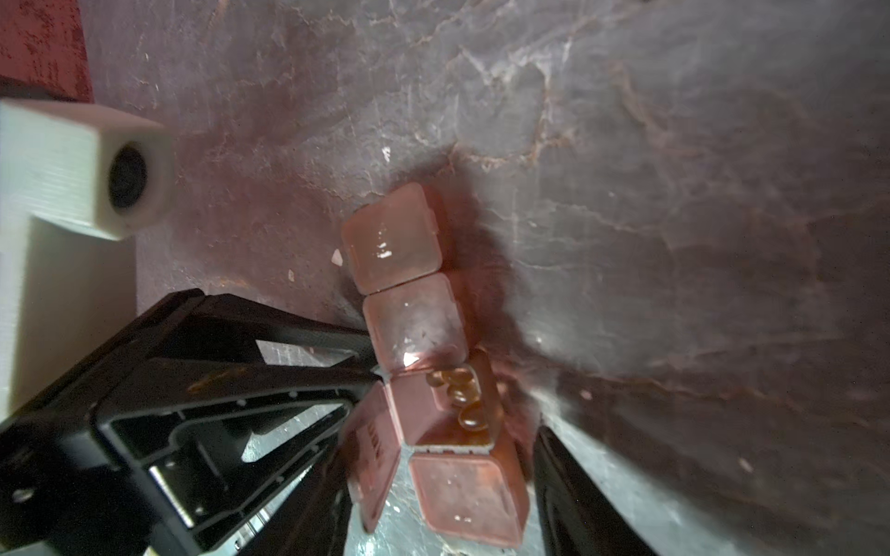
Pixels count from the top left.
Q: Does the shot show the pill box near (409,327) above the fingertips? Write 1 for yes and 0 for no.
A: 1
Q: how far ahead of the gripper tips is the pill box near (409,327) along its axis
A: 0.027m
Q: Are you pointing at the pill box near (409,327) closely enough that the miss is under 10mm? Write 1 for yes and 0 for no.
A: 0
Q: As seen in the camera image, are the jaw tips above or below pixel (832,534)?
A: above
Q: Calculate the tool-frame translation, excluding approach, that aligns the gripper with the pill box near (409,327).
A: left: 0.009m and up: 0.022m
